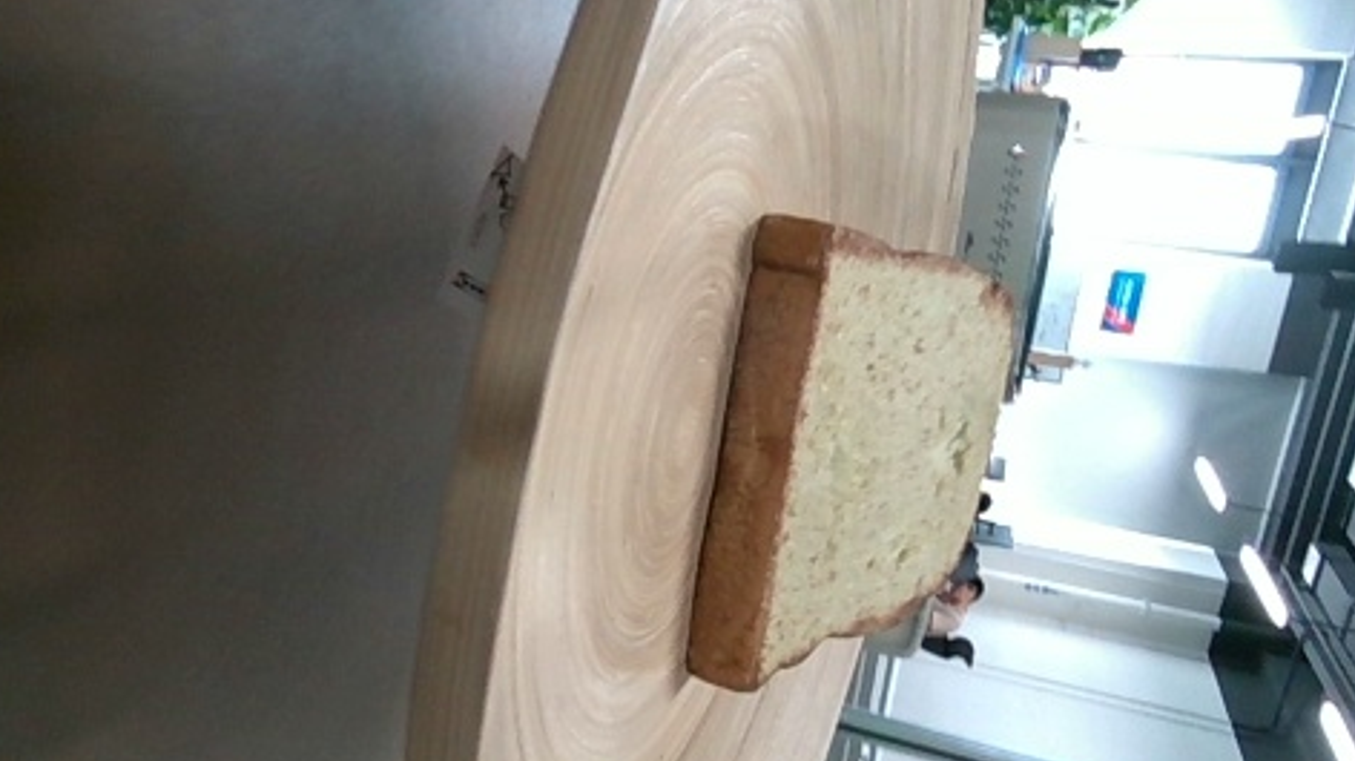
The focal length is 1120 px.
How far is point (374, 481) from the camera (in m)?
0.327
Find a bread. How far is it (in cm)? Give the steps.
Pixel: (874, 348)
Opposite edges: (824, 640), (890, 252)
Size in pixels = √((890 - 824)² + (640 - 252)²) = 394 px
Actual size ≈ 9.4 cm
Depth = focal length × actual size / size in pixels = 1120 × 9.4 / 394 = 26.7 cm
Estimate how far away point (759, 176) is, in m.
0.230
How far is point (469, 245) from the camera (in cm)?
35.4
